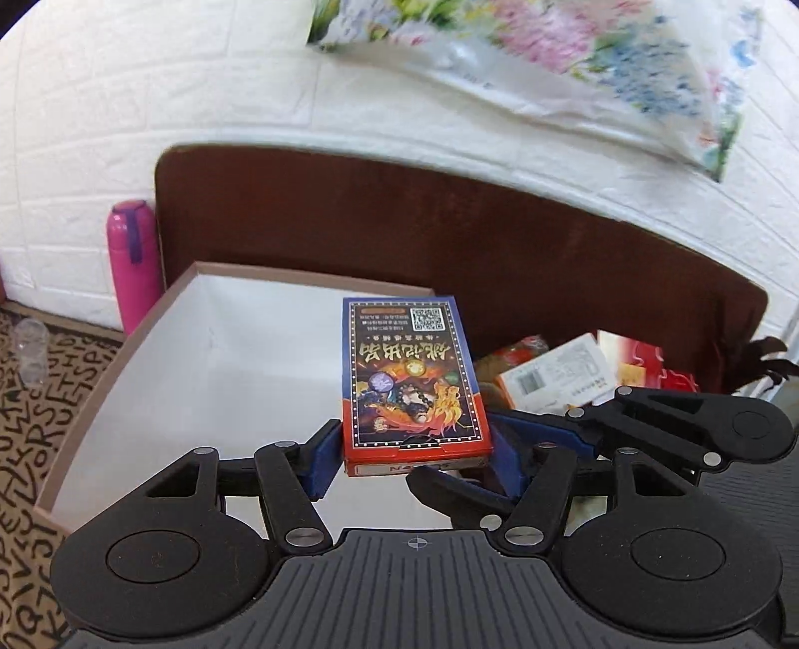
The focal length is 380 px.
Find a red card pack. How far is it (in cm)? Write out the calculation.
Location: (412, 400)
Edge pixels: (342, 387), (476, 381)
Apparent size = √((476 - 342)² + (387 - 381)²) = 134 px
Physical size ≈ 5.4 cm
Depth = focal length × physical size / apparent size = 380 × 5.4 / 134 = 15.3 cm
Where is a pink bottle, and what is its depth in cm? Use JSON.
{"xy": [131, 230], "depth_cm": 29.0}
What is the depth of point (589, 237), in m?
0.350
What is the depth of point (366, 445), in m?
0.130
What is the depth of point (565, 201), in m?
0.338
